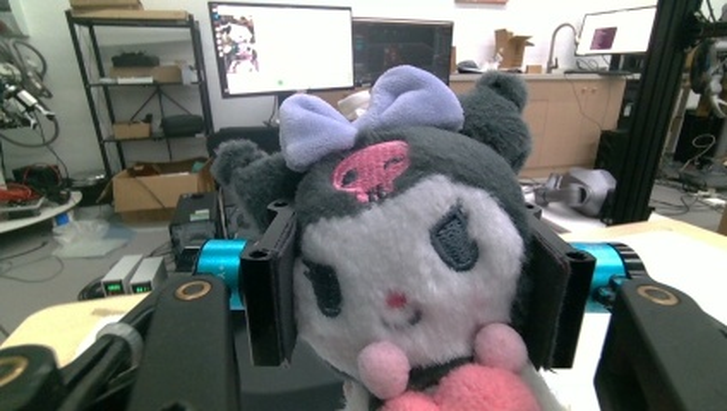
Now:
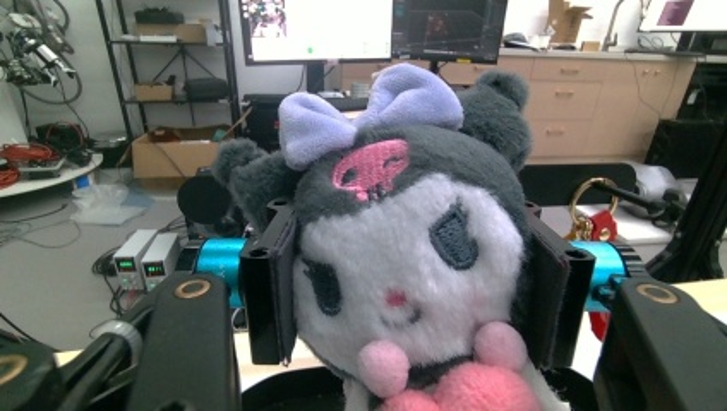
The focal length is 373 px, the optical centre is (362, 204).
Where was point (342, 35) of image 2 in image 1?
[308, 68]
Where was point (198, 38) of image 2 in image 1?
[173, 78]
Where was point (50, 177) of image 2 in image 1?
[30, 215]
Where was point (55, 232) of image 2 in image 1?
[37, 267]
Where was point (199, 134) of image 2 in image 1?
[178, 167]
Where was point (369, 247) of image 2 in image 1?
moved
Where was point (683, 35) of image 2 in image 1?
[613, 56]
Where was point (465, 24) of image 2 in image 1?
[417, 54]
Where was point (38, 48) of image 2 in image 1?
[18, 94]
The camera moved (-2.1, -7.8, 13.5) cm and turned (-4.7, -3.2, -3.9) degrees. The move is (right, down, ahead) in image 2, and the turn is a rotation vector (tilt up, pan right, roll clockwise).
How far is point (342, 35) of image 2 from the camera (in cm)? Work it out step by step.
Match in image 1: (308, 68)
Lens distortion: small
With the camera's turn undone = (308, 68) rotated by (4.7, 3.2, 3.9) degrees = (338, 30)
Shift in y = 30 - 35 = -5 px, too small to triangulate
Depth ≈ 147.0 cm
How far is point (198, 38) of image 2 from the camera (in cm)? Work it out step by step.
Match in image 1: (173, 78)
Lens distortion: small
With the camera's turn undone = (173, 78) rotated by (4.7, 3.2, 3.9) degrees = (203, 35)
Shift in x = 203 - 198 = 5 px, too small to triangulate
Depth ≈ 240.2 cm
